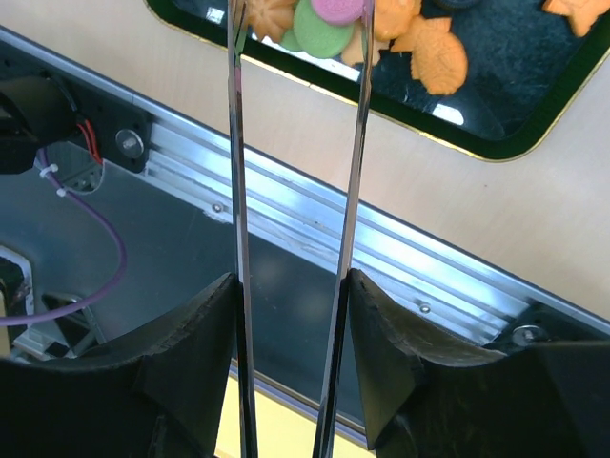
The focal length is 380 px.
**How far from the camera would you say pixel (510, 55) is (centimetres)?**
About 25.2 cm.

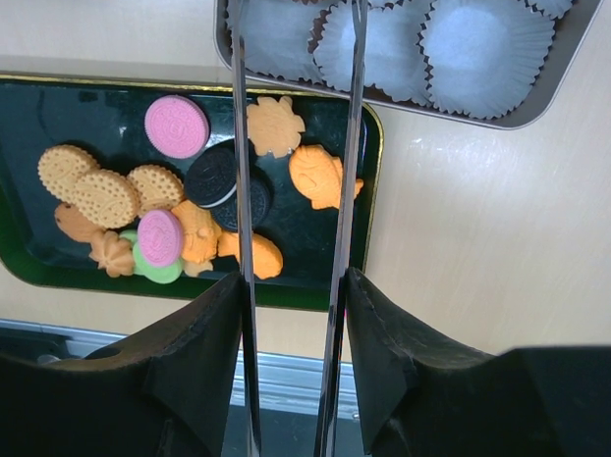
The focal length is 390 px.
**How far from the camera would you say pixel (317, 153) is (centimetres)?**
About 26.9 cm.

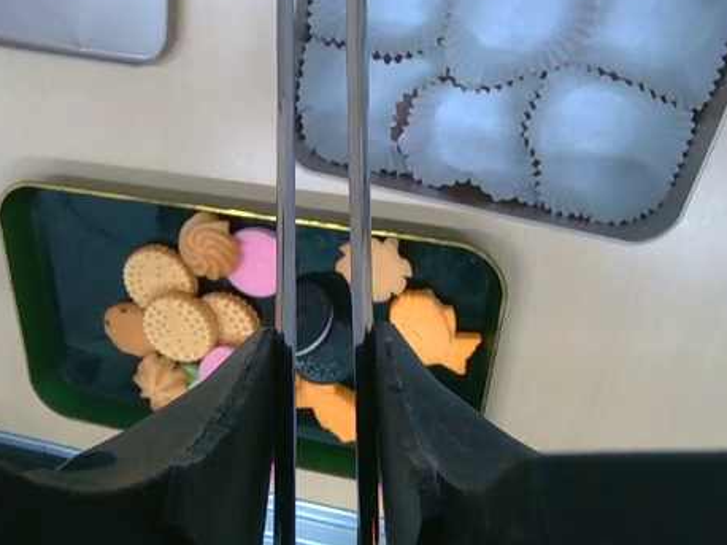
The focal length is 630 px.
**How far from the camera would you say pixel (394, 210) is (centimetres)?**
About 35.4 cm.

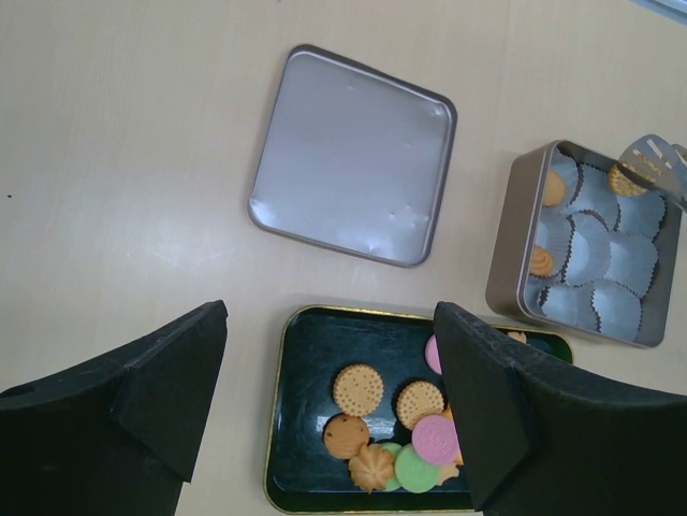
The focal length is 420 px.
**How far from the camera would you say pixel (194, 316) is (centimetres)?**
About 12.6 cm.

